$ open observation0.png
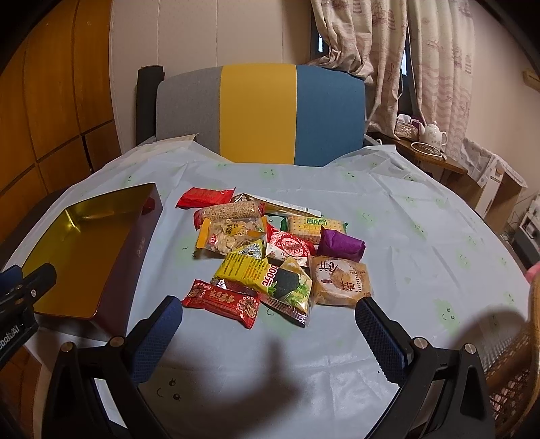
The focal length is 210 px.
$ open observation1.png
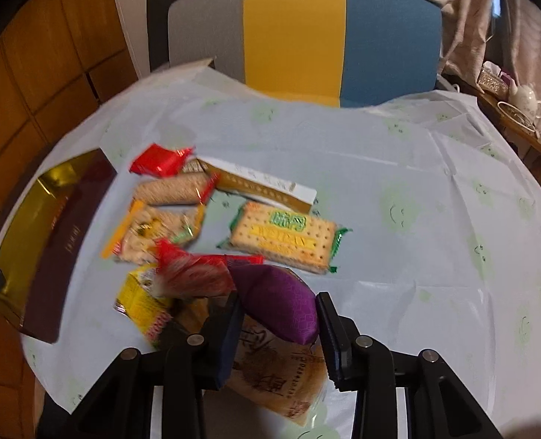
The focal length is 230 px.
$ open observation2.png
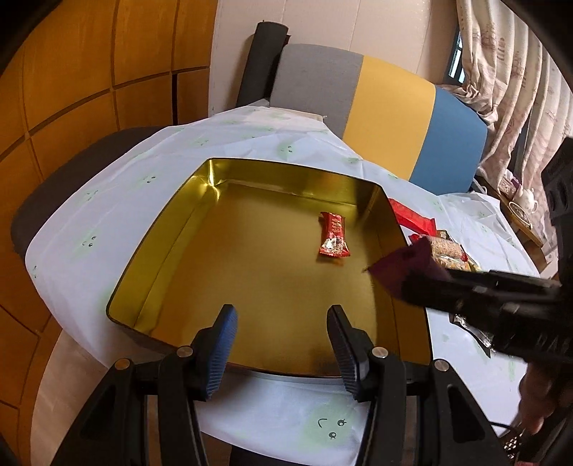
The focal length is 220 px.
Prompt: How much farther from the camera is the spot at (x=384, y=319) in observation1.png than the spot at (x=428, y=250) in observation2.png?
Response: 4.5 centimeters

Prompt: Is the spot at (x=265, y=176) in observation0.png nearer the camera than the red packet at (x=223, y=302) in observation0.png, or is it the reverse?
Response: The red packet at (x=223, y=302) in observation0.png

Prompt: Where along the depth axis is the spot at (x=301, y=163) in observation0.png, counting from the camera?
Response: ~101.2 centimeters

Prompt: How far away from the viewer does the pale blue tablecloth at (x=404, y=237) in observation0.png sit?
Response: ~32.0 centimeters

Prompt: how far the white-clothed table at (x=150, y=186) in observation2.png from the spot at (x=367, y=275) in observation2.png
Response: ~37.6 centimeters

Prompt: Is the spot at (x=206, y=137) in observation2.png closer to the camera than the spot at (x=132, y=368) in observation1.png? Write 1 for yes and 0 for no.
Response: 0

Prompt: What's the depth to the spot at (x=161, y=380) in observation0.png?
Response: ~14.5 centimeters

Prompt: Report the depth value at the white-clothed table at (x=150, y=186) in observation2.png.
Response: ~32.8 centimeters

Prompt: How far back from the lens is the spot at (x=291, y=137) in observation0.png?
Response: ~94.3 centimeters

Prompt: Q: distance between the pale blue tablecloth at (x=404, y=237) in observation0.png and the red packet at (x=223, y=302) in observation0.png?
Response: ~32.6 centimeters

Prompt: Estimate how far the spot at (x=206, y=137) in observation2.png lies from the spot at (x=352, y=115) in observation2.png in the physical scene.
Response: ~69.5 centimeters

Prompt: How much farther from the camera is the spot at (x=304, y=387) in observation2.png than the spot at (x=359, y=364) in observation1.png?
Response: 10.2 centimeters

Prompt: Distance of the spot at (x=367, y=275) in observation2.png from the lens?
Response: ~25.6 centimeters

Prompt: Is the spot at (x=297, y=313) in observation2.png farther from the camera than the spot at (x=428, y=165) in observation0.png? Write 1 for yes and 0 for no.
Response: 0

